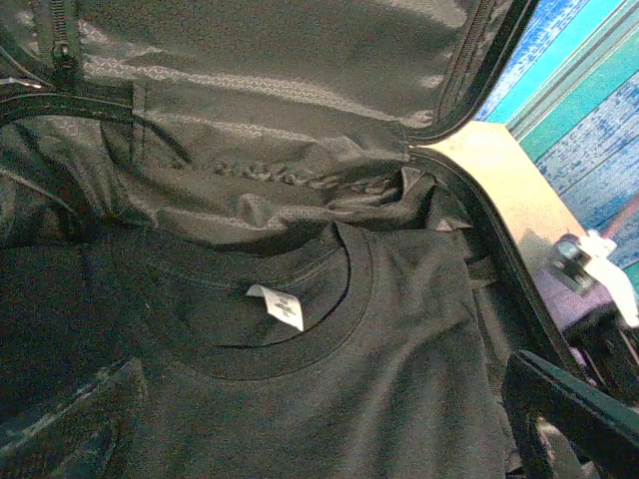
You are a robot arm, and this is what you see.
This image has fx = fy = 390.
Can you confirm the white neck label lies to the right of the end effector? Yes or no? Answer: no
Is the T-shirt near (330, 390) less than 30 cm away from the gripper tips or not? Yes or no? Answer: yes
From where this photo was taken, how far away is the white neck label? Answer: 24.1 cm
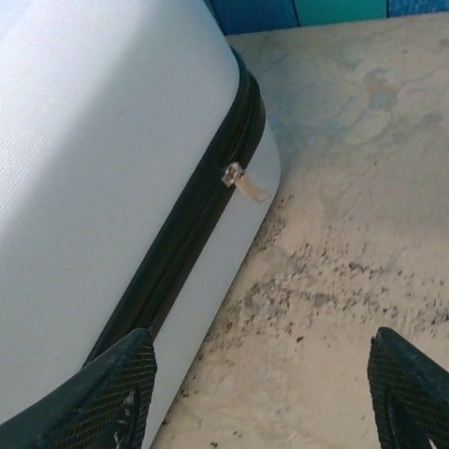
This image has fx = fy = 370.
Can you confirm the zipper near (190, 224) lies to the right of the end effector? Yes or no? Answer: no
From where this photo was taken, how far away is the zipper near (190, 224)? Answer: 20.3 cm
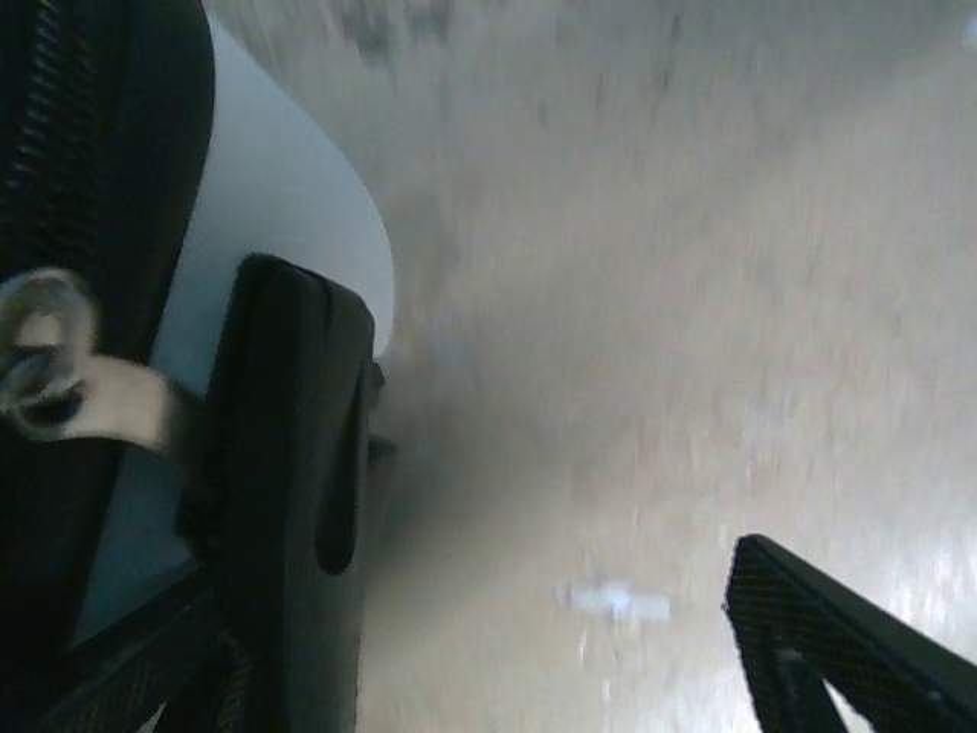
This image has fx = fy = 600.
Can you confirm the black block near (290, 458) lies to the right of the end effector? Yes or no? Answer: no
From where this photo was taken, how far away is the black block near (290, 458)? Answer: 8.0 cm
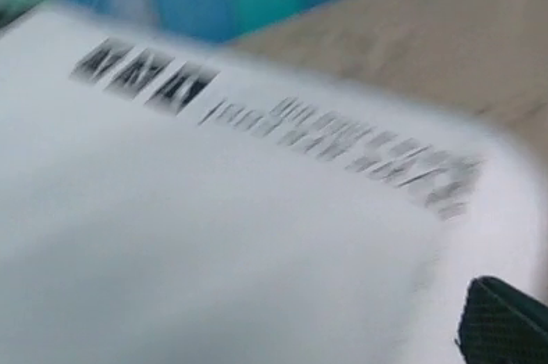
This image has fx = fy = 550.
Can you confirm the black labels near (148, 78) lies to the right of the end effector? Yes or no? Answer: no
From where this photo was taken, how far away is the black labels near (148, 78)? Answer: 27.7 cm
